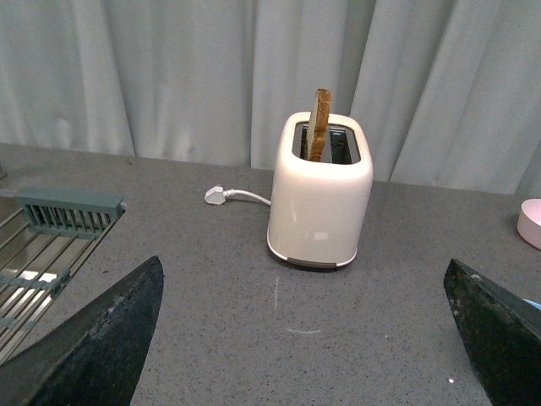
please estimate depth for the point at (483, 164)
=> approximately 684 millimetres
How far away from the viewer does the point at (519, 327) sit?
=> approximately 73 millimetres
How far does the camera sit from the point at (518, 319)?
=> approximately 73 millimetres
Compare the depth of the point at (117, 244) and the point at (78, 14); which is closer to the camera?
=> the point at (117, 244)
Distance of the point at (483, 164) relative to the point at (518, 319)?
=> approximately 729 millimetres
Depth to the point at (96, 42), please.
=> approximately 626 millimetres
Looking at this photo, what's the depth of the point at (398, 39)?
=> approximately 570 millimetres
